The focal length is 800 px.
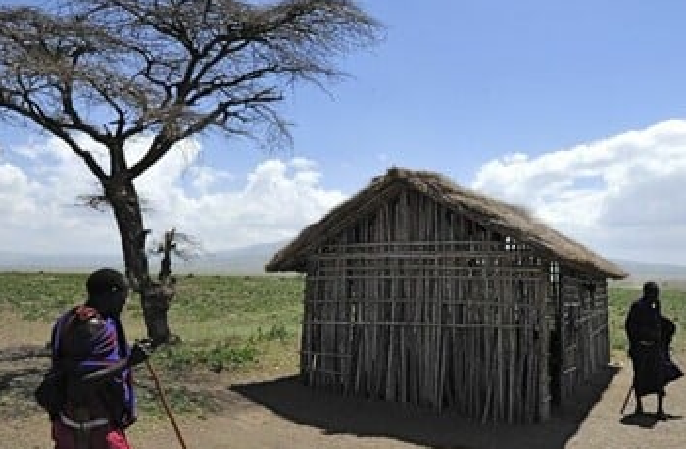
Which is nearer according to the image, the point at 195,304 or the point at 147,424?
the point at 147,424

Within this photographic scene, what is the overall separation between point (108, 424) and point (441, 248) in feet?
22.8

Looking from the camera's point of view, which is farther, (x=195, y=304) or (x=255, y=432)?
(x=195, y=304)

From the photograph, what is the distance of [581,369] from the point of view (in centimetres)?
1343

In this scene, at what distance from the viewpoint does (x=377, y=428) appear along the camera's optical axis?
10.2 metres

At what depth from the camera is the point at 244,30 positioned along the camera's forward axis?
16.3 m

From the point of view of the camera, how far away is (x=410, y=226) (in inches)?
444

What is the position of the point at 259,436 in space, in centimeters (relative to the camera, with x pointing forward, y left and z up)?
(964, 98, -253)

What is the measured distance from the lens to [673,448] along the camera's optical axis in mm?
9028

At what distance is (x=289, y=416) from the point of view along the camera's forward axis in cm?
1075

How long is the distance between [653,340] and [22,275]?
44771 millimetres

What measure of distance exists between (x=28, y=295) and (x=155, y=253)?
18638 millimetres

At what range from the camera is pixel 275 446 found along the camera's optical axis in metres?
9.21

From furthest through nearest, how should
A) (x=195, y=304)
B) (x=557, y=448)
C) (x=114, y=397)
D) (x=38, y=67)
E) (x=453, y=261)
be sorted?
1. (x=195, y=304)
2. (x=38, y=67)
3. (x=453, y=261)
4. (x=557, y=448)
5. (x=114, y=397)

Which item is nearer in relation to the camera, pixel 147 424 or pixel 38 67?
pixel 147 424

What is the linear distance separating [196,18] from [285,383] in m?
7.65

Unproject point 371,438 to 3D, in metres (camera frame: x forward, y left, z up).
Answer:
(9.65, -0.35, -2.58)

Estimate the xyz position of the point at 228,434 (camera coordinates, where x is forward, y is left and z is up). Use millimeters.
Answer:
(9621, 1347, -2490)

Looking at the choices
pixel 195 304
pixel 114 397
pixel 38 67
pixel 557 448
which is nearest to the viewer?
pixel 114 397

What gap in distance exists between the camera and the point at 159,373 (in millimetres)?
12971

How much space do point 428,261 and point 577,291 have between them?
11.9ft

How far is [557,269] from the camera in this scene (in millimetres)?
11528

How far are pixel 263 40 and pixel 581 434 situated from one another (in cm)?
1036
